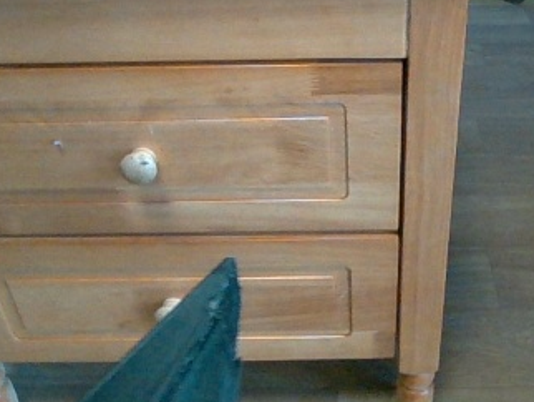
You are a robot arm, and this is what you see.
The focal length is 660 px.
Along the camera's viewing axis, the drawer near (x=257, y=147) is 18.7 inches out.
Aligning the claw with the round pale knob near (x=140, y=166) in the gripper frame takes 6.2 inches to the left and 7.3 inches down.
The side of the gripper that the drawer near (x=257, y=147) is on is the left.
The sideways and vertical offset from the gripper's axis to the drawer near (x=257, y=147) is 3.0 inches to the left and 7.1 inches down.
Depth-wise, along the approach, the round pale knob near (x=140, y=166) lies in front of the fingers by 12.1 inches.
